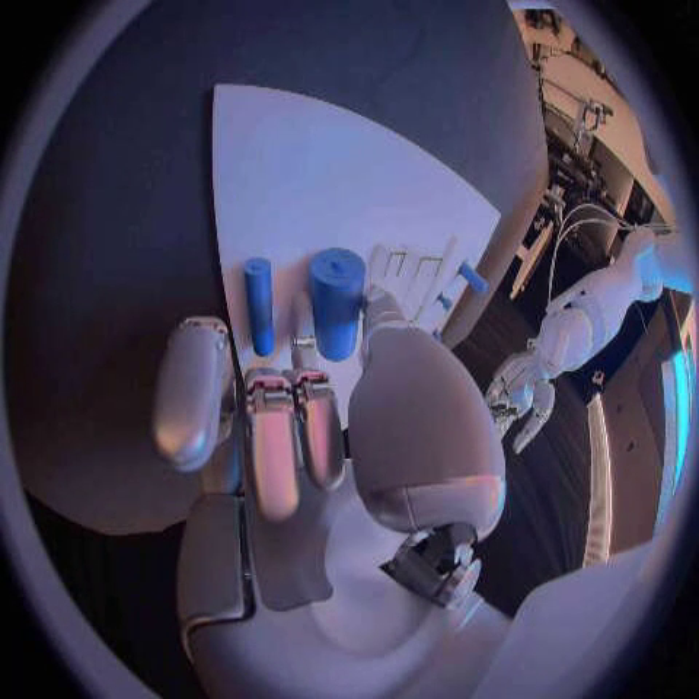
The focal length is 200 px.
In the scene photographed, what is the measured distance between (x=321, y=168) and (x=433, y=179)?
0.343 feet

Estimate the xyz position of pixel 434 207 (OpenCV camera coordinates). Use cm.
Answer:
(8.3, -10.4, 15.2)

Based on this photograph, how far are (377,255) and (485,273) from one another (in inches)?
14.76

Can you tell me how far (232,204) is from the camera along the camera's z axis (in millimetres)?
73

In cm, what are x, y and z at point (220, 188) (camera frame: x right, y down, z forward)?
(-5.5, -5.7, 6.6)

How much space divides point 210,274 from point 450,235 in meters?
0.23

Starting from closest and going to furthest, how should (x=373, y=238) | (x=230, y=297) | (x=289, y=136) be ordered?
1. (x=289, y=136)
2. (x=230, y=297)
3. (x=373, y=238)

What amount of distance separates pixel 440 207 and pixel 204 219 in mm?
190

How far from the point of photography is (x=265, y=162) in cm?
7.1

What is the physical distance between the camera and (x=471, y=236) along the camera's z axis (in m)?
0.22

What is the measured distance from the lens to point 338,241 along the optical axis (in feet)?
0.40

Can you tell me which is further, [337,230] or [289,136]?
[337,230]

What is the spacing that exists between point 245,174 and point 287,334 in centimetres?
9.4

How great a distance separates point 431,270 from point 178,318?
0.681ft

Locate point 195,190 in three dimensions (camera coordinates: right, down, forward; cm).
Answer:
(-6.6, -5.6, 6.0)

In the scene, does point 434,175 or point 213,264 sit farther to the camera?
point 434,175

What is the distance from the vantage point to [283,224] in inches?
3.74

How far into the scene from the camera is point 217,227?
0.247 ft

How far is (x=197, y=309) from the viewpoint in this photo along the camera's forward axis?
0.301ft

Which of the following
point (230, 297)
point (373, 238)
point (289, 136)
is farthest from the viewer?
point (373, 238)

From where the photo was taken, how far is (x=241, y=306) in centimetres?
10.8

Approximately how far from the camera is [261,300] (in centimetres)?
9.6

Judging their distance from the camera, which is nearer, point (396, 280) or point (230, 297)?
point (230, 297)
